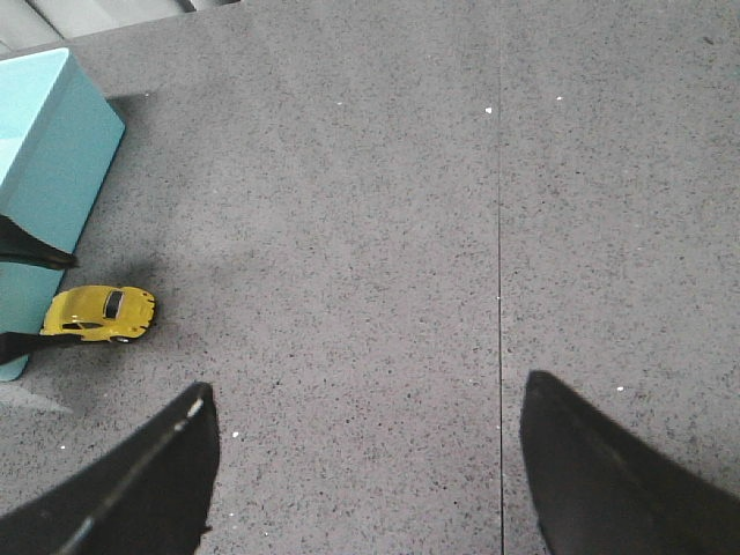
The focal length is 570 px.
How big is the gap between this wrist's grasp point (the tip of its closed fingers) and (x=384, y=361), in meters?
0.300

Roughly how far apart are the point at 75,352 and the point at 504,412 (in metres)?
0.371

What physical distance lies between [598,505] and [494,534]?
28.9 centimetres

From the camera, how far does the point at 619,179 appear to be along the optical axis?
43.0cm

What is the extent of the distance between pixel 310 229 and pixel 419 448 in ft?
0.688

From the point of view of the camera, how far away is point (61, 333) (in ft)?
1.552

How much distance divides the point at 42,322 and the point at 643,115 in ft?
1.793

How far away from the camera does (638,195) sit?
0.418 m

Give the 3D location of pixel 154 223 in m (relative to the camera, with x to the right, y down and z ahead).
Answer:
(-0.206, -0.039, 0.556)

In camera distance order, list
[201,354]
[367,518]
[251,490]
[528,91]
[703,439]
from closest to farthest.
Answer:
[703,439] → [367,518] → [251,490] → [201,354] → [528,91]

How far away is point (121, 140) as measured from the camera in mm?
635

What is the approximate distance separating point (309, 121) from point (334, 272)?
7.04 inches

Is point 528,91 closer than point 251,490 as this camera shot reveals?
No

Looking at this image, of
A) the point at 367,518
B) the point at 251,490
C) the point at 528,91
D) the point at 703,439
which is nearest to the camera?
the point at 703,439

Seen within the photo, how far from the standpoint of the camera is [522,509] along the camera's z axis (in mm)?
340

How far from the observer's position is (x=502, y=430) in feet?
1.203

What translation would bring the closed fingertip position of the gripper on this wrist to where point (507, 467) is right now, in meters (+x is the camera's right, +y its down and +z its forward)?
(0.084, 0.094, 0.238)

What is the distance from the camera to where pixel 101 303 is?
47.5 cm

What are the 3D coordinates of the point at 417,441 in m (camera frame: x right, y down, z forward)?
(0.034, 0.117, 0.379)

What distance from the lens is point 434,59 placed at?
553 millimetres

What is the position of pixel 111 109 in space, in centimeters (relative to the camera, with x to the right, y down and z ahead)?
(-27.3, -16.6, 61.4)

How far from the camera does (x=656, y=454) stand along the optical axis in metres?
0.082

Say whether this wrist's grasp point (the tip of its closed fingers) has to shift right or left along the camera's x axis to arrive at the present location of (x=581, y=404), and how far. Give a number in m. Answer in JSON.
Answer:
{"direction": "right", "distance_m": 0.034}

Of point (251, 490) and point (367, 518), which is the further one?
point (251, 490)

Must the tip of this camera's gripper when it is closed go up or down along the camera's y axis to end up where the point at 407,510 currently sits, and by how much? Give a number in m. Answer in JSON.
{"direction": "down", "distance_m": 0.123}

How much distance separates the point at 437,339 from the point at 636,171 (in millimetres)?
195
